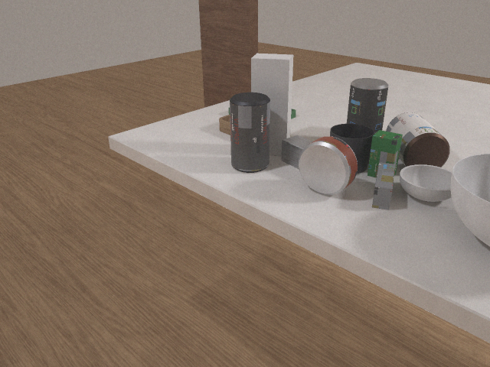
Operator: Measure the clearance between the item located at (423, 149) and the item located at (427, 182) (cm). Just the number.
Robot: 2.4
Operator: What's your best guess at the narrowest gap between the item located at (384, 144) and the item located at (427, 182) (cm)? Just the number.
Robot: 1.9
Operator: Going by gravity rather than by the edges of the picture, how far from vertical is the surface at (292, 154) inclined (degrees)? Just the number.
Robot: 0
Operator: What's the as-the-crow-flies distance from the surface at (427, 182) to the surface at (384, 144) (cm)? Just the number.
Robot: 8.9
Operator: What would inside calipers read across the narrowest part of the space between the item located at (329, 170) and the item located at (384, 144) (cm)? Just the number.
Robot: 6.9
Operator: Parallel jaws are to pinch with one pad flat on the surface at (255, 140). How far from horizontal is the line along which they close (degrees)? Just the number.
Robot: 0
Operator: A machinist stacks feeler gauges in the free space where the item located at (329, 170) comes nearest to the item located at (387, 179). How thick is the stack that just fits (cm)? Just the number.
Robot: 2.8
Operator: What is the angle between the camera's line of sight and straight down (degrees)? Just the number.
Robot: 63
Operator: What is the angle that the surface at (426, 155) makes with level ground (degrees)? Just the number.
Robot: 90
